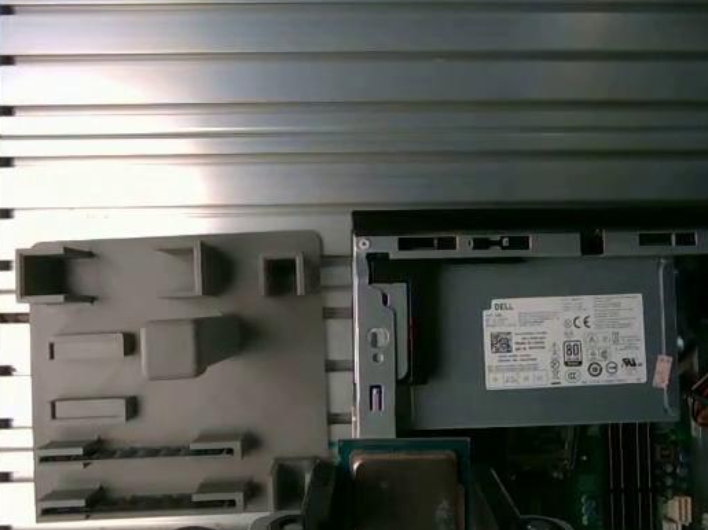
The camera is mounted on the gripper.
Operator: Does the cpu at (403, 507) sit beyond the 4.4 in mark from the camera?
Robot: yes
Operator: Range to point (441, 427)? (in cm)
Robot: 25.2 cm
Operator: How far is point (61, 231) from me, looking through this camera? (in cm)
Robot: 41.9 cm
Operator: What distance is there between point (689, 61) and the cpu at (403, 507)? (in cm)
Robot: 44.3 cm
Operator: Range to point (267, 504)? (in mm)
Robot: 392 mm
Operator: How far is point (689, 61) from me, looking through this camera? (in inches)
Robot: 16.8 in
